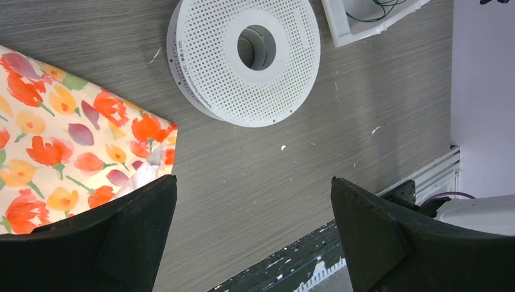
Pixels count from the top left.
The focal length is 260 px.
To come in line with the gripper, the flowered cloth @ (81, 137) has to travel across the image to the right.
Left/right direction to push the flowered cloth @ (81, 137) to the spool: right.
